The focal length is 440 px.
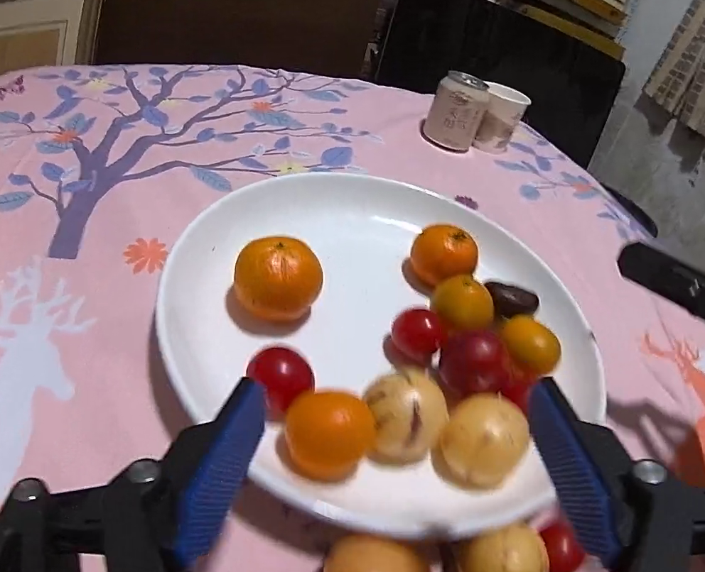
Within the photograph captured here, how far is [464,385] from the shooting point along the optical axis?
0.679 ft

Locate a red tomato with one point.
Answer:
[563,548]

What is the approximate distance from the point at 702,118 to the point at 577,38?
1.774 feet

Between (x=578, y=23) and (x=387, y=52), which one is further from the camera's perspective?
(x=578, y=23)

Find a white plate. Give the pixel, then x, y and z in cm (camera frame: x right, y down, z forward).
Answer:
(332, 218), at (-1.5, -4.8, 31.1)

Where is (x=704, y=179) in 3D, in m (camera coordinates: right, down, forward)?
(1.258, -0.380, 1.162)

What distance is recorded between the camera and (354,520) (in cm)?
14.0

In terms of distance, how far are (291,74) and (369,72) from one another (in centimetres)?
81.0

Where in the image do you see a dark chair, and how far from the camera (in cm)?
(495, 48), 122.6 cm

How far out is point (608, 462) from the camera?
75 mm

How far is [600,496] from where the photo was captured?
6.8cm

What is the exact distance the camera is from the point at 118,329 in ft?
0.700

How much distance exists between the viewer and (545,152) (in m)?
0.594

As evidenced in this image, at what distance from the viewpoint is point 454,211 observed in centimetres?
32.9

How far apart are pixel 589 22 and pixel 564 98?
0.352 metres

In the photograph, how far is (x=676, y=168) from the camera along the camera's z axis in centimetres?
127.1

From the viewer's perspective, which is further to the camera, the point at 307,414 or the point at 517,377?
the point at 517,377

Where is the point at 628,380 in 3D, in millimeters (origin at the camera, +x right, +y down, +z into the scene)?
(204, 73, 274)

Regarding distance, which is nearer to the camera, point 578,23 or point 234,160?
point 234,160

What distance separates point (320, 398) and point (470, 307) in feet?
0.360
